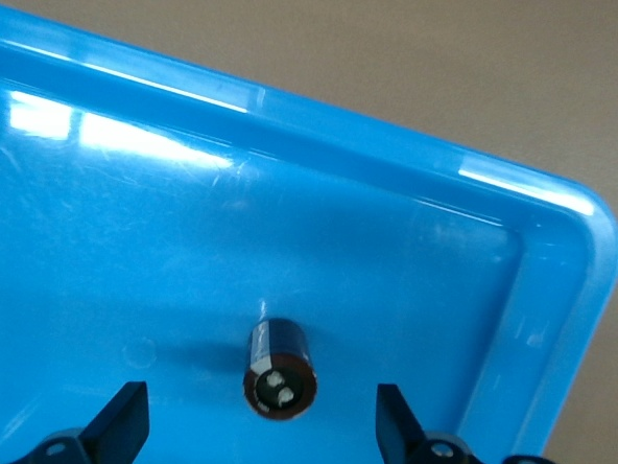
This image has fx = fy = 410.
* **fingertips to the capacitor near (282, 367):** 2.0 centimeters
